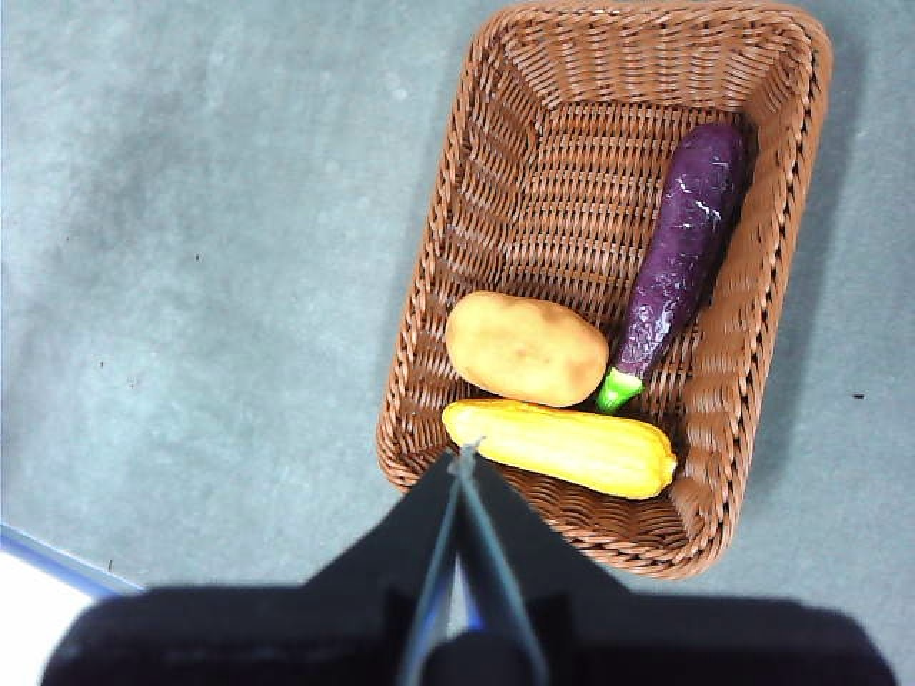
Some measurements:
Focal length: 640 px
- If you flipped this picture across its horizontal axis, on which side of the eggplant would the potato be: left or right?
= left
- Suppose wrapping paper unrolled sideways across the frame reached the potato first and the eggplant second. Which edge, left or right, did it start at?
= left
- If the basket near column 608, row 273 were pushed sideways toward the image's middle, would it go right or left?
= left
